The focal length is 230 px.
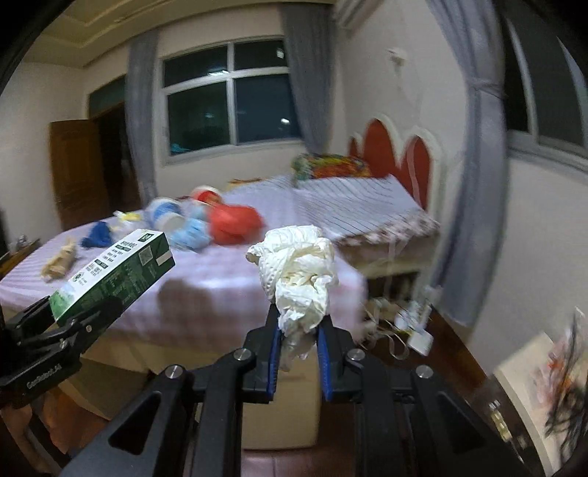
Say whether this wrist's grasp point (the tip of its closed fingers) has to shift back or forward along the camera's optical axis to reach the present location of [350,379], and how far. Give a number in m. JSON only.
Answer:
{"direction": "back", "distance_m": 0.059}

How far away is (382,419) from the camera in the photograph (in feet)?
0.155

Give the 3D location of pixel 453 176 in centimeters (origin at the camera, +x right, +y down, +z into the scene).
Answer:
(73.5, -35.3, 82.4)

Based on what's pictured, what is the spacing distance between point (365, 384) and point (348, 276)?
0.578 ft

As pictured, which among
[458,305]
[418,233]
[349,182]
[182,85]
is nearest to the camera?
[458,305]

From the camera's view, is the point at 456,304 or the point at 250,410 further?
the point at 456,304

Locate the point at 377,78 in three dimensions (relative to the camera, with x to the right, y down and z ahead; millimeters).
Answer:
(625, -1330, 1258)

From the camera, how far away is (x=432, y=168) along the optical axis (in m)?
0.921

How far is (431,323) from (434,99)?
122.0 cm

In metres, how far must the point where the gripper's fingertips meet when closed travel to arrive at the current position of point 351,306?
0.122

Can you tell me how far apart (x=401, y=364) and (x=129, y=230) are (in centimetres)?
111.7

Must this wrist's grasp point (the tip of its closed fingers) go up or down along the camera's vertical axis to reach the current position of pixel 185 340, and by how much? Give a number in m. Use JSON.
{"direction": "down", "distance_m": 0.072}

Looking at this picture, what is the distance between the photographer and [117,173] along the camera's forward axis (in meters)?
2.266

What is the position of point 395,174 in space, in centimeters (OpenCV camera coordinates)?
(63.7, -49.7, 128.6)

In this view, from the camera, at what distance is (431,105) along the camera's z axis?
2.720 feet

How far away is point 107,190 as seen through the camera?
87.31 inches

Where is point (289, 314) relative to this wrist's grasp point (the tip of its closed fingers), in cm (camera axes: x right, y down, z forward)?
(-0.4, -0.8, -2.8)

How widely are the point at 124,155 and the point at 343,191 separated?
9.531 ft

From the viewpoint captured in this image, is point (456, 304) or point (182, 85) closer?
point (456, 304)

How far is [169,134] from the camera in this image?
206.6cm

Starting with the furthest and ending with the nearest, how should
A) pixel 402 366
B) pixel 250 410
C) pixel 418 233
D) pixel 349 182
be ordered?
1. pixel 349 182
2. pixel 418 233
3. pixel 402 366
4. pixel 250 410

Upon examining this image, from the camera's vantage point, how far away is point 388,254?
39.76 inches

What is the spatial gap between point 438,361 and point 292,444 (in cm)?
77.5

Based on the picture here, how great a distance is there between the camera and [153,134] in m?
1.967

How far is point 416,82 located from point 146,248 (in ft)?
4.770

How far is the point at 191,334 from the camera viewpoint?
0.234 metres

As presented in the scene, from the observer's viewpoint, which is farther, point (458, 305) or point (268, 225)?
point (458, 305)
